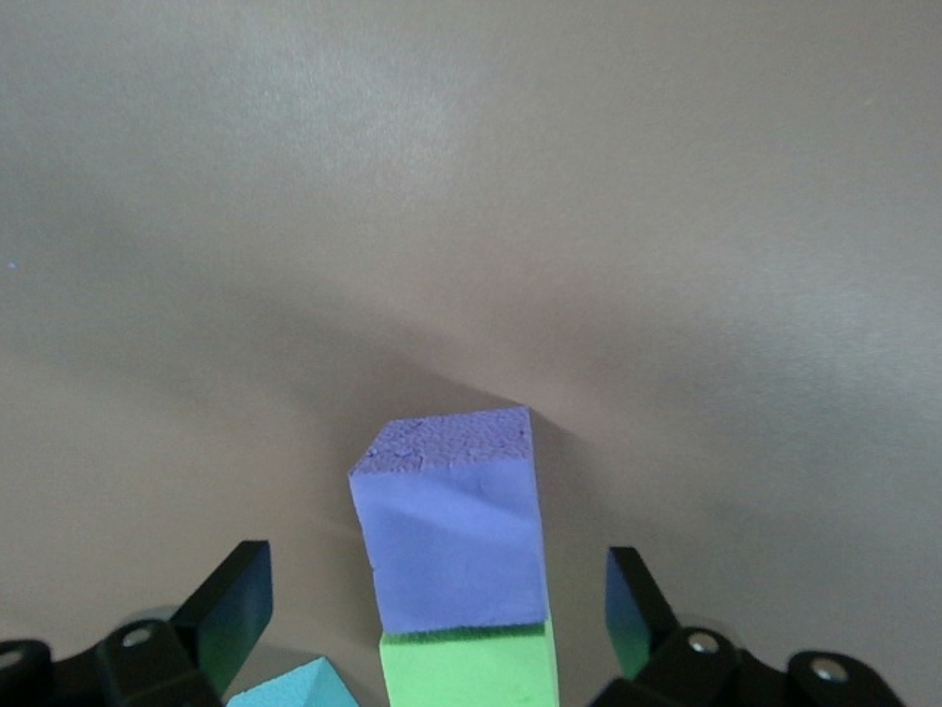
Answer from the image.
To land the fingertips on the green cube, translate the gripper 0.2 inches right, 2.0 inches down and 1.3 inches forward.
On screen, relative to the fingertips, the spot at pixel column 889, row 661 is lower.
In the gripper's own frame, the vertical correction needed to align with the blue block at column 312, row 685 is 3.8 inches down.
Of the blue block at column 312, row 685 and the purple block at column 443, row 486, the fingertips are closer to the purple block.
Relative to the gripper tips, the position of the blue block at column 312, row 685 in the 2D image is lower.
